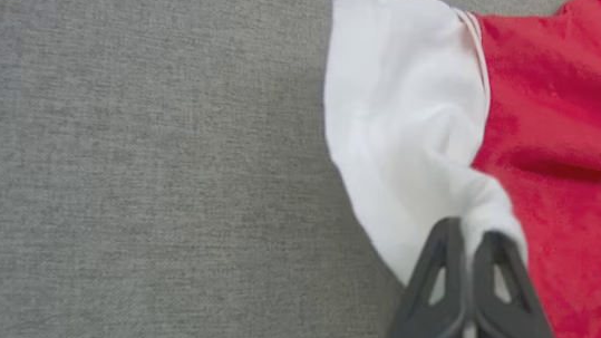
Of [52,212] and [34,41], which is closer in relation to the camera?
[52,212]

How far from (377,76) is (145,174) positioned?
80 millimetres

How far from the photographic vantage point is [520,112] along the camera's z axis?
8.35 inches

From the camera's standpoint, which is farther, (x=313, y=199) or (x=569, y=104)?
(x=569, y=104)

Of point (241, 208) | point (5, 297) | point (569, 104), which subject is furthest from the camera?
point (569, 104)

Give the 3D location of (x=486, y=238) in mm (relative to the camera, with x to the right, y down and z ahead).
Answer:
(31, 11, 87)

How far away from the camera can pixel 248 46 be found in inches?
8.58

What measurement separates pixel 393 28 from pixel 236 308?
0.333 ft

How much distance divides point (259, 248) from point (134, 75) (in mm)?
72

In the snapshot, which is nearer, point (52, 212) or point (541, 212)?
point (52, 212)

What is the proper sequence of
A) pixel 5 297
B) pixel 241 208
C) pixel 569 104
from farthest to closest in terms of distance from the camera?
pixel 569 104, pixel 241 208, pixel 5 297

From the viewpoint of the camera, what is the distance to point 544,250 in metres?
0.194

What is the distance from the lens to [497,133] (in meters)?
0.206

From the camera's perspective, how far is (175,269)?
0.179 metres

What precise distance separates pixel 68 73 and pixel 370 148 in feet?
0.345

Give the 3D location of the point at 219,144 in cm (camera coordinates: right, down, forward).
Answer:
(-2.6, -0.8, 19.8)

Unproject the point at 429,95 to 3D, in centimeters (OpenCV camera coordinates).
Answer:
(4.0, -2.3, 16.8)

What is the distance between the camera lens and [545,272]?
189mm

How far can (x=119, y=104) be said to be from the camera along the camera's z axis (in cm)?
19.8

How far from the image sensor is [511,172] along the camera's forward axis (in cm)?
20.7

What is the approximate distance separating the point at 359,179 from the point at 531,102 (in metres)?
0.108

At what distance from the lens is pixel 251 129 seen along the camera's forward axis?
203 mm

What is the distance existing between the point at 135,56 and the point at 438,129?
108 millimetres
